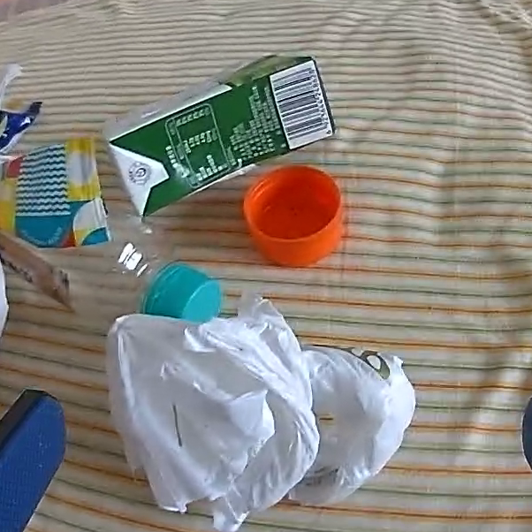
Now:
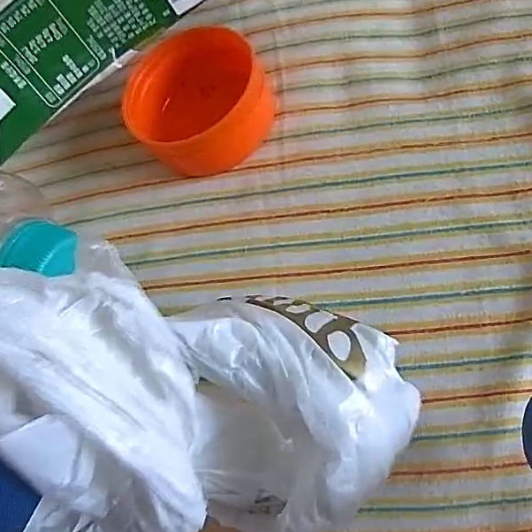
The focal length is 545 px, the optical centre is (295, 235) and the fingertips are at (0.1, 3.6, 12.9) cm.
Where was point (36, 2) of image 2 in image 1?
[204, 112]
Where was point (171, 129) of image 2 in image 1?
[276, 229]
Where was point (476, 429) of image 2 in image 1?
[446, 447]
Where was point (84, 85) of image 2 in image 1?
[215, 179]
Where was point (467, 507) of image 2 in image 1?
[435, 496]
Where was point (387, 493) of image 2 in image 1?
[384, 480]
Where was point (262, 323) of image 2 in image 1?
[331, 353]
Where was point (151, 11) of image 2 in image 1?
[273, 142]
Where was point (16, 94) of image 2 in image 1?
[170, 170]
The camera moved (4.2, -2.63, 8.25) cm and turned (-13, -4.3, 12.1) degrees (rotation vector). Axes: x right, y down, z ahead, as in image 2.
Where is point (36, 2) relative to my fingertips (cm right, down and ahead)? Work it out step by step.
In image 1: (204, 112)
Lens distortion: too large to triangulate
Depth: about 14.4 cm
Right of the camera: about -8.0 cm
Down from the camera: about -7.2 cm
Offset = (right, down, depth) - fingertips = (-8.0, -7.2, 14.4) - (0.1, 3.6, 12.9) = (-8.1, -10.8, 1.5) cm
Between the fingers? no
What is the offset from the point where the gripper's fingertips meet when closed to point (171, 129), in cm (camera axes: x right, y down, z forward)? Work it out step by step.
In image 1: (276, 229)
Lens distortion: small
With the camera's turn undone = (276, 229) rotated by (13, 4.3, -12.1) degrees = (303, 104)
Disparity in x = 303 - 171 = 132 px
Pixels from centre = 303 - 295 = 8 px
Depth = (focal length * move right - pixels from centre * move ahead) / disparity = (545 * 4.2 - 8 * 8.25) / 132 = (2289 - 66) / 132 = 2223 / 132 = 16.8 cm
Right of the camera: about -4.0 cm
Down from the camera: about -3.4 cm
Offset = (right, down, depth) - fingertips = (-4.0, -3.4, 16.8) - (0.1, 3.6, 12.9) = (-4.1, -7.0, 3.9) cm
Between the fingers? no
